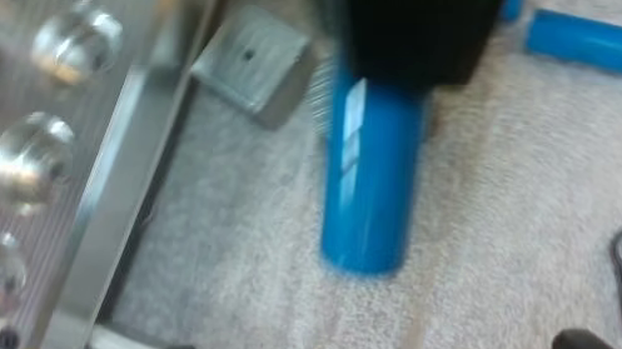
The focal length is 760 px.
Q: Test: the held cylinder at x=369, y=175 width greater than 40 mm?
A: no
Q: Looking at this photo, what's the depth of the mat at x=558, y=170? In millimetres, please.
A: ~314 mm
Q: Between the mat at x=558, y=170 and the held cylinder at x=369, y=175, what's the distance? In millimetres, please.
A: ~198 mm
